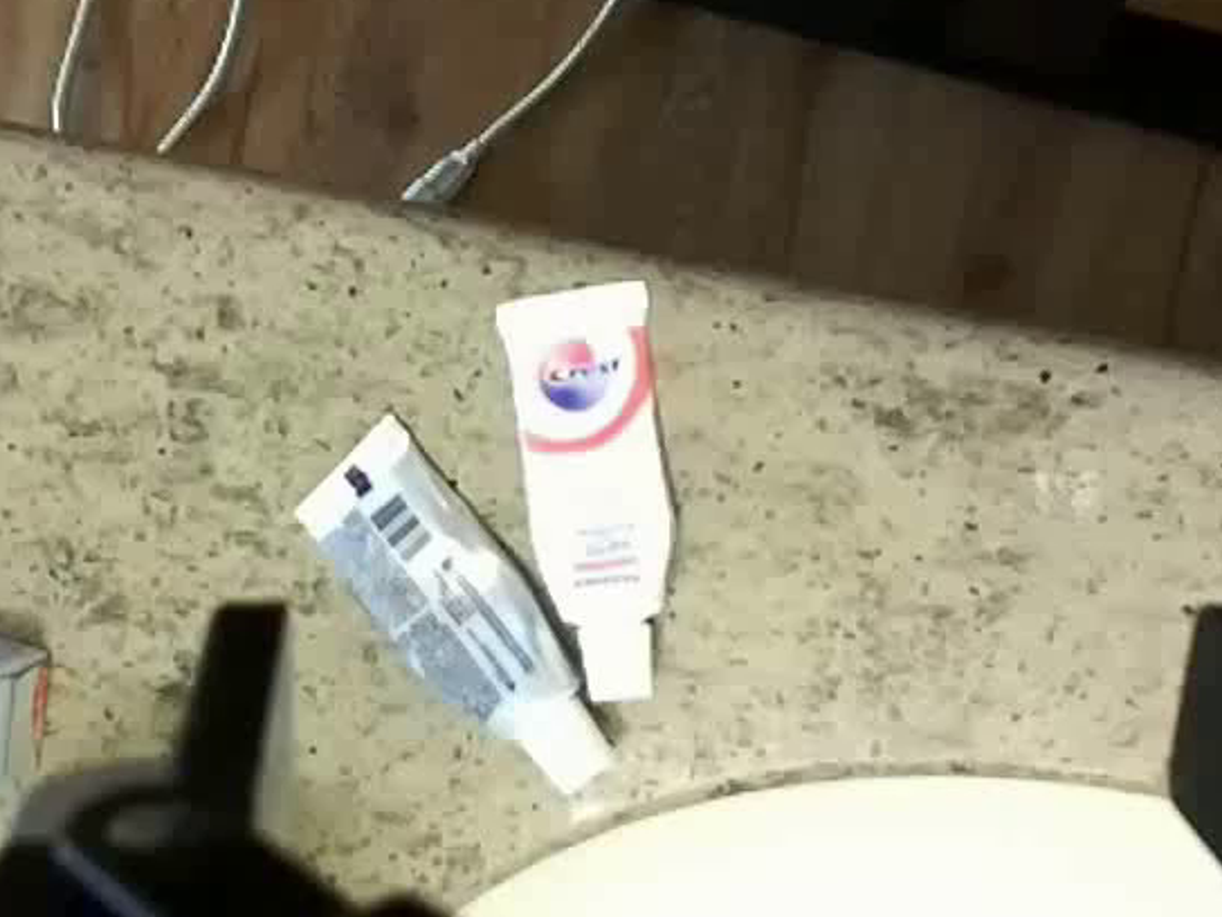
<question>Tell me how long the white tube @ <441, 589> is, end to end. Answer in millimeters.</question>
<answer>approx. 101 mm</answer>
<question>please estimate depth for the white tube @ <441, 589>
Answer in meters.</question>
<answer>approx. 0.416 m</answer>
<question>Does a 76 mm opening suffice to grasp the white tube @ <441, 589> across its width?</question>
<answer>yes</answer>
